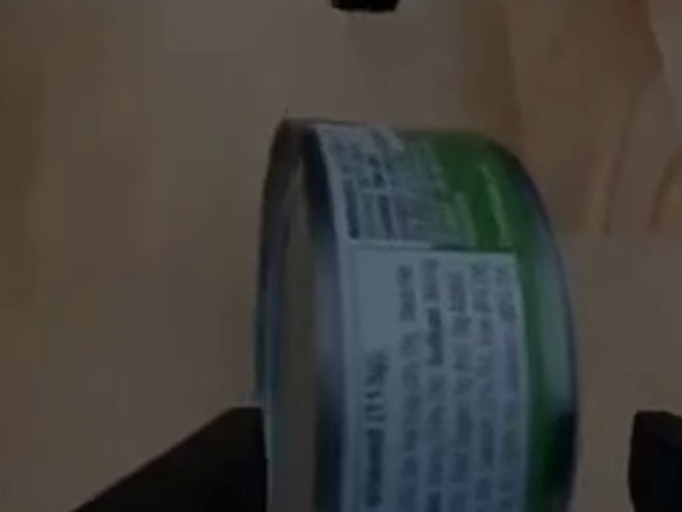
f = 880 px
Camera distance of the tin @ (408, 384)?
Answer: 104 mm.
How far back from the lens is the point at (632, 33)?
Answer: 252 mm.
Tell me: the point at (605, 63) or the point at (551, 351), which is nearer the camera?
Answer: The point at (551, 351).
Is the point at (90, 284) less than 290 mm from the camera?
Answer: Yes.
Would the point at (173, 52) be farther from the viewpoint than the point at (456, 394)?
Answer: Yes.
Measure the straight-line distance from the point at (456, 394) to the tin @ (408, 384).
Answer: 6 mm.
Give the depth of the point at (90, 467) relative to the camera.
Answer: 173 mm.
